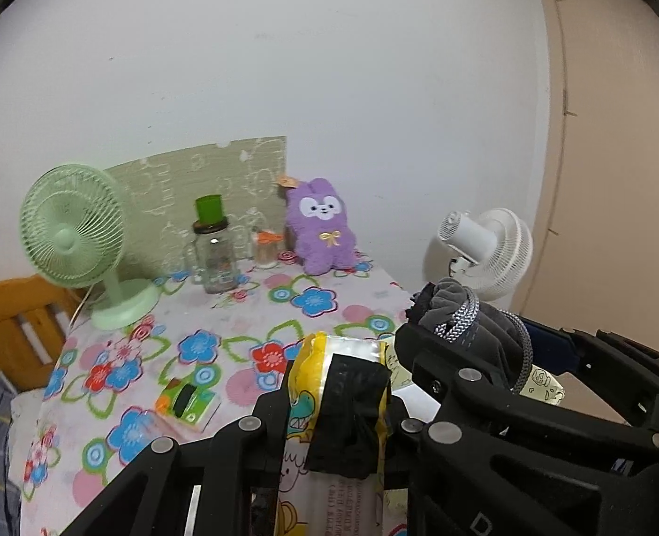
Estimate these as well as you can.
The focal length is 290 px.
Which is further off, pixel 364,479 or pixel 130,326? Pixel 130,326.
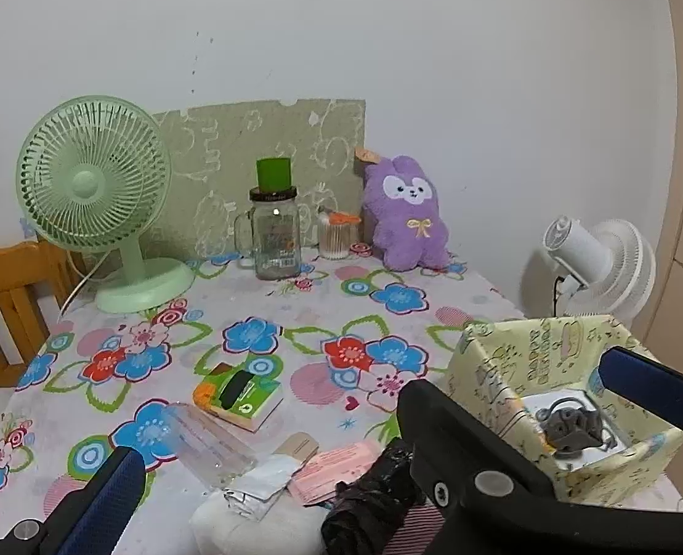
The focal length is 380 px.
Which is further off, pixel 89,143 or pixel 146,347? Pixel 146,347.
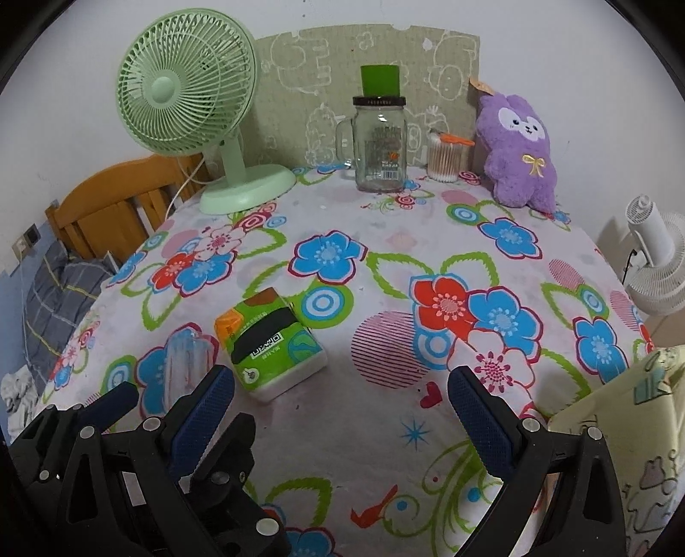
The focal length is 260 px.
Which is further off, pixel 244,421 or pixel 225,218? Pixel 225,218.
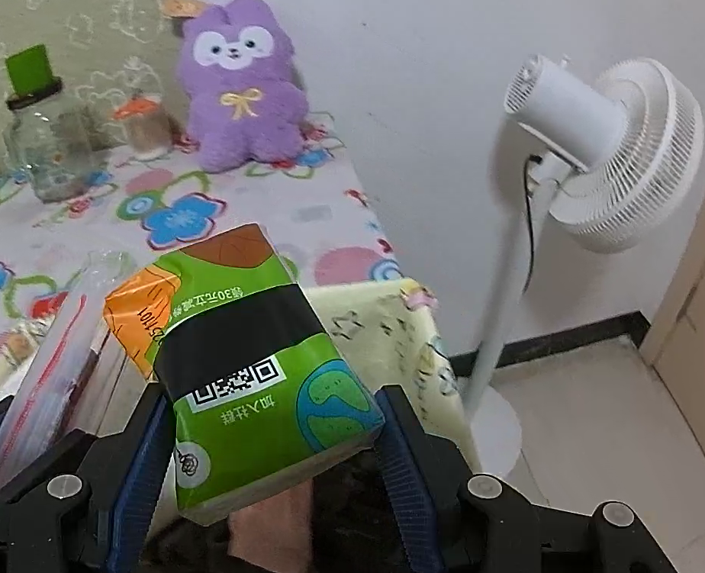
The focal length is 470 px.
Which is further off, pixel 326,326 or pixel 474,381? Pixel 474,381.
